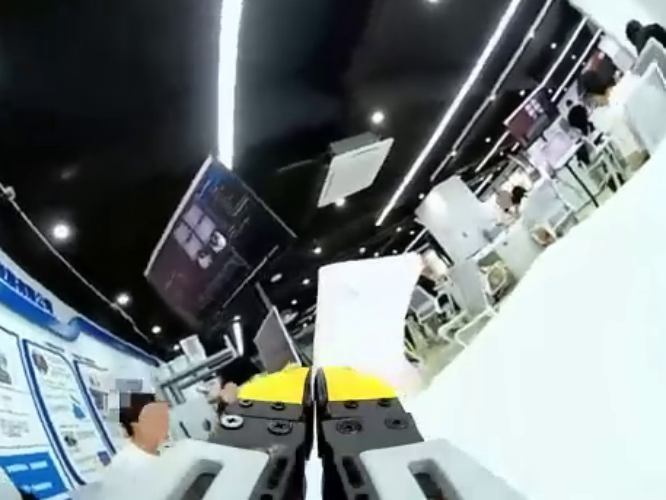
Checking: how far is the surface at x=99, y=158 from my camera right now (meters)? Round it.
approx. 1.8 metres
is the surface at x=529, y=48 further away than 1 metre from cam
yes
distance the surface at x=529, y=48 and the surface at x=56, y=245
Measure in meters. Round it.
approx. 6.4 metres
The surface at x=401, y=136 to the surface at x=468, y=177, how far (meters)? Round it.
approx. 2.1 metres
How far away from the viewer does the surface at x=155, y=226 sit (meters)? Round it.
approx. 2.7 metres
